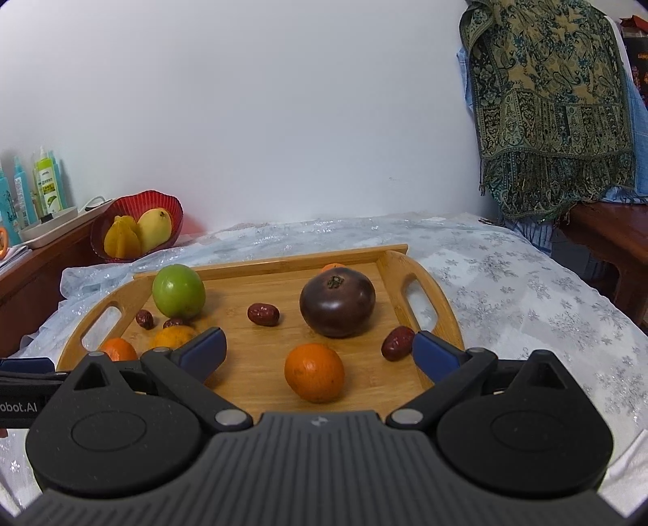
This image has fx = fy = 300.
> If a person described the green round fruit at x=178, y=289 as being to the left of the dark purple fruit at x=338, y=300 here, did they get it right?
yes
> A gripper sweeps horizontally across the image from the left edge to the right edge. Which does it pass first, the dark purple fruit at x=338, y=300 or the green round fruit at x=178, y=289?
the green round fruit
